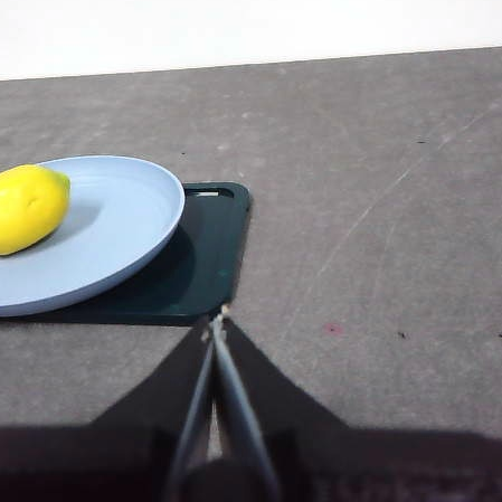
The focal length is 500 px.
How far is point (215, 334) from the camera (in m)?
0.116
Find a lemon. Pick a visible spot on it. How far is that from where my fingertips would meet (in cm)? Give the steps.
Where the fingertips would meet: pixel (218, 353), depth ~ 12.3 cm
Lemon: pixel (20, 205), depth ~ 34.2 cm
Ahead = object depth - fingertip depth = 34.2 - 12.3 = 21.9 cm
Right of the fingertips ~ -13.2 cm
Down from the fingertips ~ -4.8 cm
Total distance = sqrt(ahead**2 + right**2 + down**2) = sqrt(21.9**2 + (-13.2)**2 + (-4.8)**2) = 26.0 cm
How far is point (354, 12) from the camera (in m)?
0.670
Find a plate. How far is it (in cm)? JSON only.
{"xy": [128, 200], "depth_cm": 41.2}
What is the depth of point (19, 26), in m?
0.737
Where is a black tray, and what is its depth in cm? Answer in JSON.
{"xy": [187, 283], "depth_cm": 32.8}
